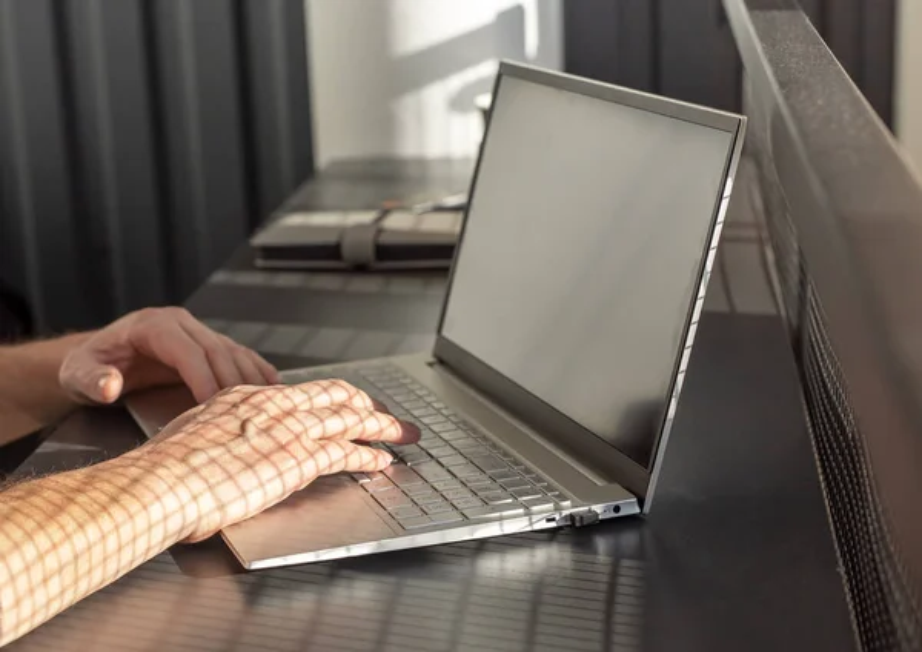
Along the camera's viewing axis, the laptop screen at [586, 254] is 1.41 m out.
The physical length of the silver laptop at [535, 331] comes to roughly 0.35 m.
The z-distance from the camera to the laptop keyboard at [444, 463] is 1.37 m.
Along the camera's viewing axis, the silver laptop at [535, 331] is 1.45 m out.
